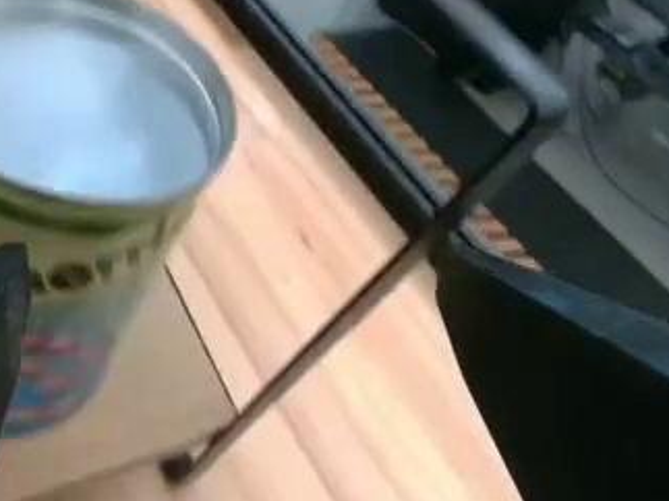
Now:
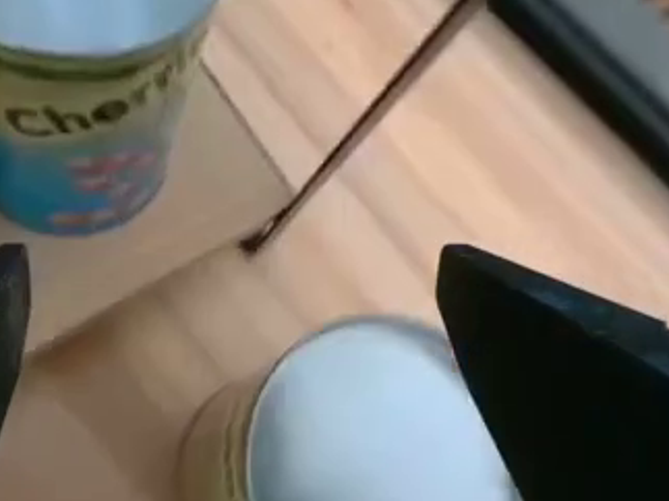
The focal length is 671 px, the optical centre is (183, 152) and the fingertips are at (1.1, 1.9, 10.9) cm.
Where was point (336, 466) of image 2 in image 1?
out of view
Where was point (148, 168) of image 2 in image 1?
[86, 364]
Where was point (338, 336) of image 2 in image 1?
out of view
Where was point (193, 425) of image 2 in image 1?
out of view
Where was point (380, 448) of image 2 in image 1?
out of view
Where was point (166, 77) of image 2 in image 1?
[138, 253]
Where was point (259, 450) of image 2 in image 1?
out of view
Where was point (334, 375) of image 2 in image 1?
out of view
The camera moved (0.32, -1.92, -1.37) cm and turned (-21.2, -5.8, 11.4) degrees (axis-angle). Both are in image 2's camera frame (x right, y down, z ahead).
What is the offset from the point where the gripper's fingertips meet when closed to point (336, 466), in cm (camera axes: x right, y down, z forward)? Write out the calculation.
In image 1: out of view, so can't triangulate
Depth by eye ≈ 14.8 cm
Right of the camera = (x − centre x) × depth ÷ focal length = (336 − 183) × 14.8 ÷ 671 = 3.4 cm
Down from the camera = (y − centre y) × depth ÷ focal length = (466 − 152) × 14.8 ÷ 671 = 6.9 cm
From the fingertips = (right, down, depth) − fingertips = (3.4, 6.9, 14.8) − (1.1, 1.9, 10.9) = (2.3, 5.0, 3.9) cm
Between the fingers? no
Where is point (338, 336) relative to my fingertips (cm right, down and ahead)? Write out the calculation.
In image 1: out of view, so can't triangulate
Depth by eye ≈ 16.3 cm
Right of the camera = (x − centre x) × depth ÷ focal length = (338 − 183) × 16.3 ÷ 671 = 3.8 cm
Down from the camera = (y − centre y) × depth ÷ focal length = (336 − 152) × 16.3 ÷ 671 = 4.5 cm
From the fingertips = (right, down, depth) − fingertips = (3.8, 4.5, 16.3) − (1.1, 1.9, 10.9) = (2.7, 2.6, 5.4) cm
Between the fingers? no
